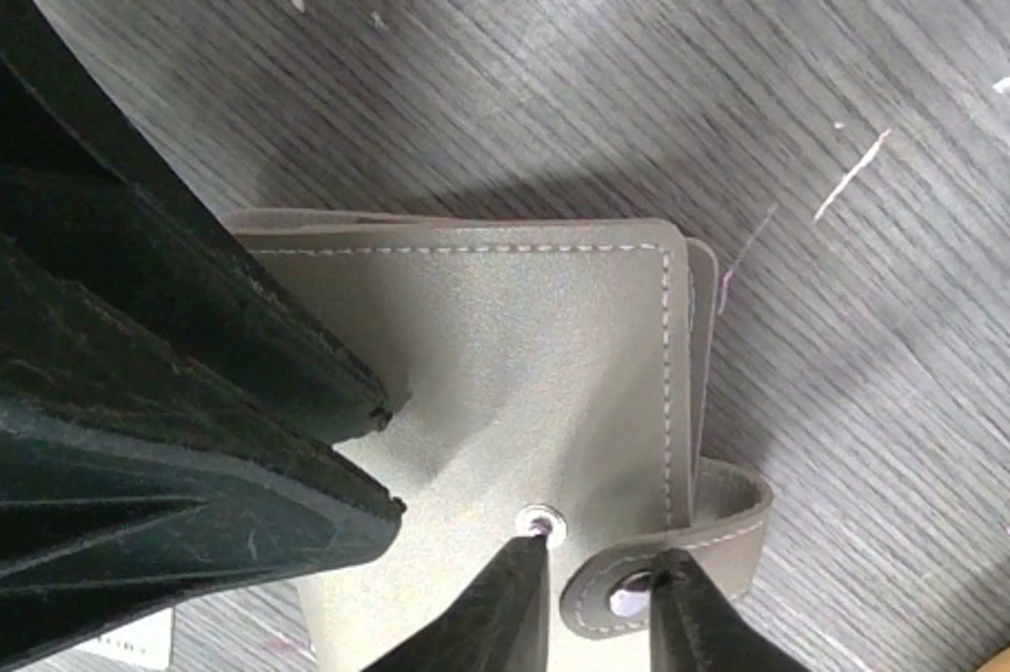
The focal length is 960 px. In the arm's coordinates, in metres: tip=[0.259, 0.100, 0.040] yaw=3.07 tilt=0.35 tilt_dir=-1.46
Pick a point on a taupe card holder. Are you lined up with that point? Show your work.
Taupe card holder: pixel (524, 324)
Where the gripper would land: (595, 563)
Gap right in the image ≈ -0.011 m
Gap up in the image ≈ 0.034 m
Image right, in the arm's axes = (cos(yaw), sin(yaw)) = (cos(3.07), sin(3.07)) = (-0.997, 0.072)
Image up, in the arm's axes = (-sin(yaw), cos(yaw)) = (-0.072, -0.997)
Move = gap right × image right + gap up × image up = -0.011 × (-0.997, 0.072) + 0.034 × (-0.072, -0.997) = (0.009, -0.035) m
Target = tip + move = (0.259, 0.100) + (0.009, -0.035) = (0.268, 0.065) m
Distance to move = √(0.009² + (-0.035)²) = 0.036 m
Lined up (within 0.02 m)? 0.036 ≥ 0.02, so no
